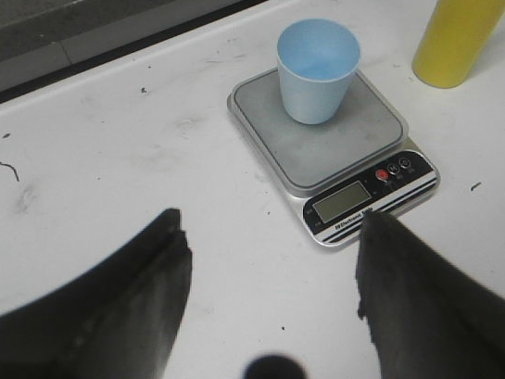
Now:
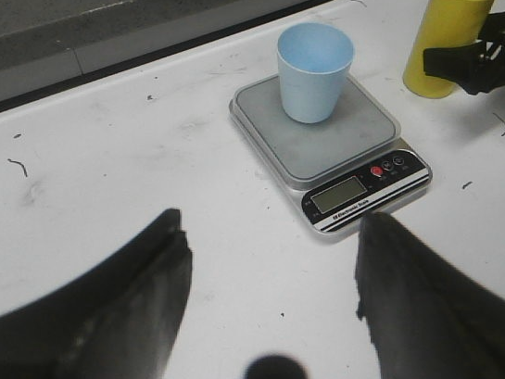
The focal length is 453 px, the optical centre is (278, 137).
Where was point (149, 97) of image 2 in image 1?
[143, 90]
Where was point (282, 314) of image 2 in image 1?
[282, 328]
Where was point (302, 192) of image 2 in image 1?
[304, 199]
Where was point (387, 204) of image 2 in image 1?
[392, 211]
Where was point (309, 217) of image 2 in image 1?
[311, 227]
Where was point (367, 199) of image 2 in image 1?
[371, 206]
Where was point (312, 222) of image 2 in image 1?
[314, 233]
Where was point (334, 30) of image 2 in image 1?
[339, 26]
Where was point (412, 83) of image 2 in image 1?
[422, 71]
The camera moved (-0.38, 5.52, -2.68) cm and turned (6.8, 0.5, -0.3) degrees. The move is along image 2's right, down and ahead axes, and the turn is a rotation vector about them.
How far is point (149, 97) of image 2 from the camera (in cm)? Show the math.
Same point in image 1: (143, 90)
Lens distortion: small
Without the rotation = (143, 90) rotated by (-6.8, -0.5, 0.3) degrees = (140, 143)
Shift in y = 143 - 97 = 46 px
Pixels from centre = 143 - 137 = 6 px
Depth = (focal length * move down - pixels from centre * move ahead) / shift = (453 * 5.52 - 6 * (-2.68)) / 46 = (2500.56 - (-16.08)) / 46 = 2516.64 / 46 = 54.7 cm
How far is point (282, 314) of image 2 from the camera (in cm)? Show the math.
Same point in image 1: (282, 328)
Lens distortion: small
Without the rotation = (282, 328) rotated by (-6.8, -0.5, 0.3) degrees = (277, 395)
Shift in y = 395 - 314 = 81 px
Pixels from centre = 395 - 137 = 258 px
Depth = (focal length * move down - pixels from centre * move ahead) / shift = (453 * 5.52 - 258 * (-2.68)) / 81 = (2500.56 - (-691.44)) / 81 = 3192 / 81 = 39.4 cm
